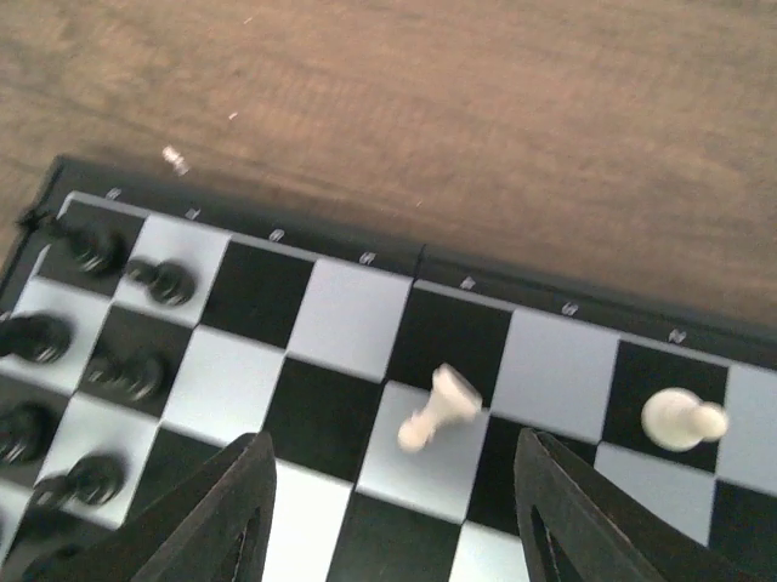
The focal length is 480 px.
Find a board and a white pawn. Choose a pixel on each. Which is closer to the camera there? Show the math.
Board: pixel (313, 332), depth ≈ 14.9 cm
White pawn: pixel (678, 421), depth ≈ 12.4 cm
Comparison: 12.4 < 14.9
Closer to the camera: white pawn
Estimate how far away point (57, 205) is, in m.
0.169
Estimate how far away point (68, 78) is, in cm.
20.2
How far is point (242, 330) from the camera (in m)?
0.152
